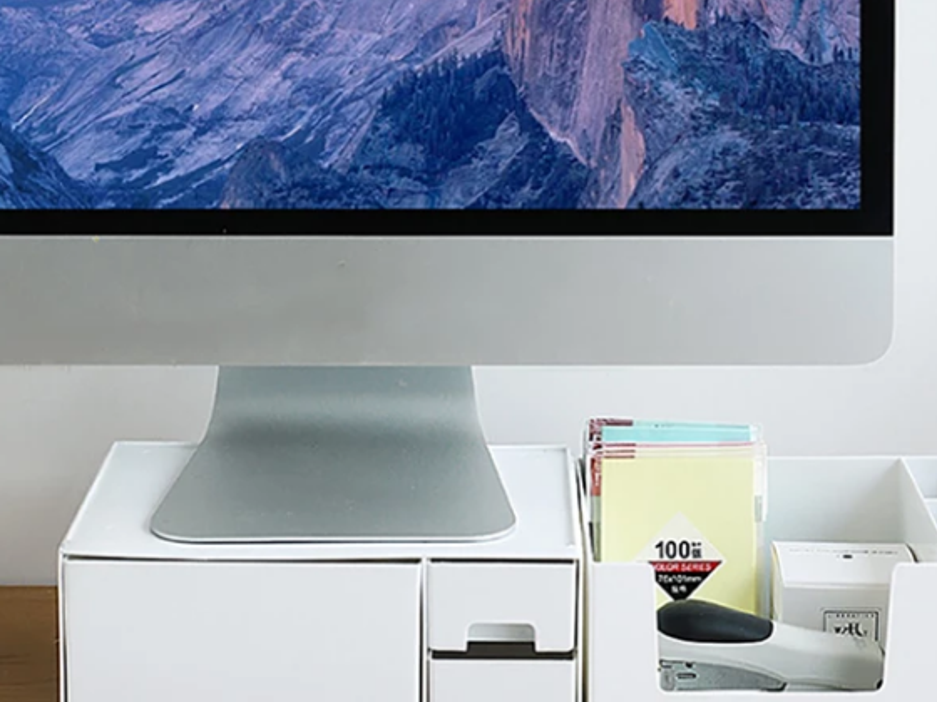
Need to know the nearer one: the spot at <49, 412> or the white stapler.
The white stapler, it seems.

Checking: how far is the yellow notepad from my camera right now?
Somewhere near 120.4 centimetres.

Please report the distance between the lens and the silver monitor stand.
Estimated at 118.9 centimetres.

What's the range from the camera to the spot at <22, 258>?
About 113.0 centimetres from the camera.

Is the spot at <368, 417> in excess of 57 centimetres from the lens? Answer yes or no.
Yes.

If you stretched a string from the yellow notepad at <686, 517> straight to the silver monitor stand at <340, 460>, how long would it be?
Looks like 16.7 centimetres.

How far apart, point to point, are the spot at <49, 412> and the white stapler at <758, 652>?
That's roughly 45.4 centimetres.

